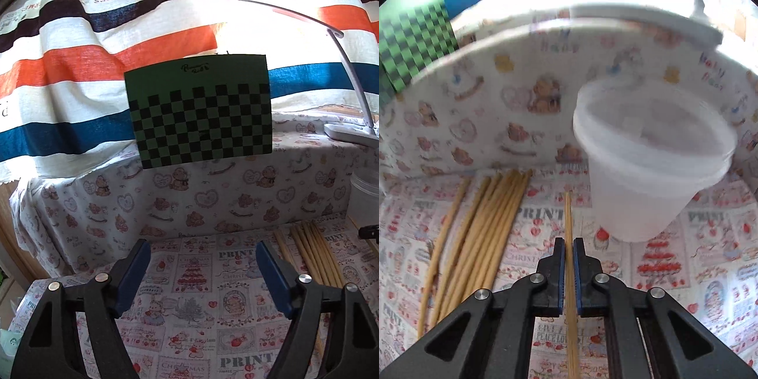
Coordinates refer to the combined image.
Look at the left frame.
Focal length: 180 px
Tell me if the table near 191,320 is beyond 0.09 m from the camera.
Yes
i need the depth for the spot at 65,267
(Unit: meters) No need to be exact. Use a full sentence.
Seen from the camera, the spot at 65,267 lies at a depth of 0.36 m.
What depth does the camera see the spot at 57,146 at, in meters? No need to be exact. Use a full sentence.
In this image, the depth of the spot at 57,146 is roughly 0.25 m.
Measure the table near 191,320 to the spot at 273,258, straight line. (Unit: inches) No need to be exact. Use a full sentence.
The vector from the table near 191,320 to the spot at 273,258 has a length of 6 in.
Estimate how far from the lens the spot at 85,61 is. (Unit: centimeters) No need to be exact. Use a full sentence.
Seen from the camera, the spot at 85,61 lies at a depth of 19 cm.
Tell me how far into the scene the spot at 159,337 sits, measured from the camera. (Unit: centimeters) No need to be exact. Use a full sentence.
The distance from the camera to the spot at 159,337 is 15 cm.
